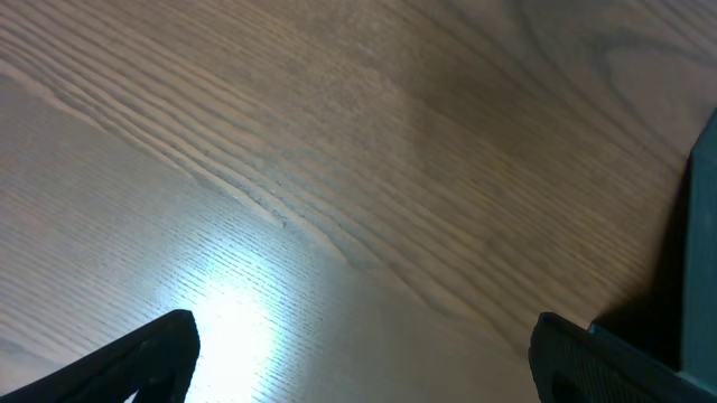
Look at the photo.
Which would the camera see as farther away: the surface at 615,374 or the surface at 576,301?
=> surface at 576,301
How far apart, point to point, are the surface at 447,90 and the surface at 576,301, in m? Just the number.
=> 0.208
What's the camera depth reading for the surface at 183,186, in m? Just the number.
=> 0.290
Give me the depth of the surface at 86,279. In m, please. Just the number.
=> 0.293
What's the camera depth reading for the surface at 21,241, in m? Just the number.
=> 0.289
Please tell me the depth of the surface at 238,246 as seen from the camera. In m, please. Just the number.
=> 0.295
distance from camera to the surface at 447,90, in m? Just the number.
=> 0.290
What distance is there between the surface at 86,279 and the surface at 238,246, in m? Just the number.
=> 0.127
